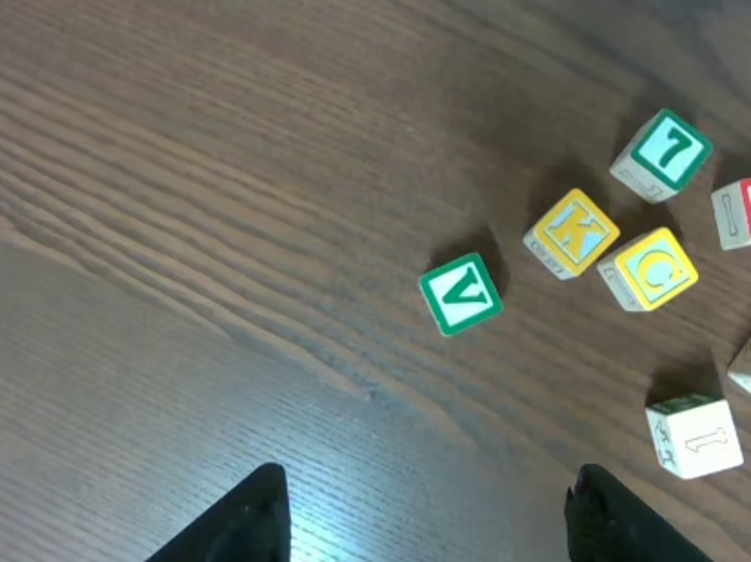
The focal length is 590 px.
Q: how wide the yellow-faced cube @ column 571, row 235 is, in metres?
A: 0.034 metres.
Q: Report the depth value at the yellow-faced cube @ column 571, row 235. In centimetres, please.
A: 27.1 centimetres.
